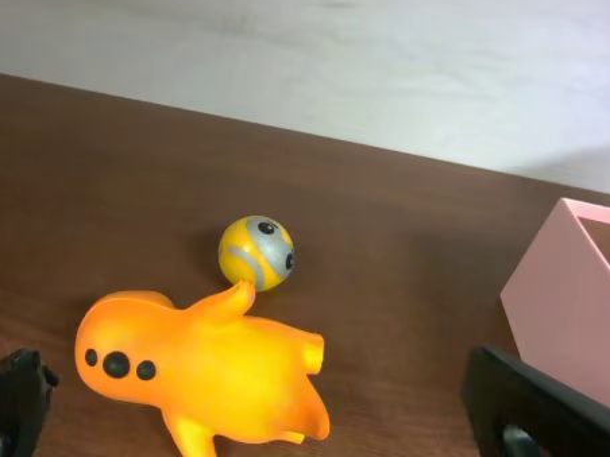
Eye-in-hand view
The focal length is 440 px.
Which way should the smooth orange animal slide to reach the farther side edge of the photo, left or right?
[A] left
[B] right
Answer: B
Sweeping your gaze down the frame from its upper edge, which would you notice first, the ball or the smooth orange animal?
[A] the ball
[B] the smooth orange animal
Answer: A
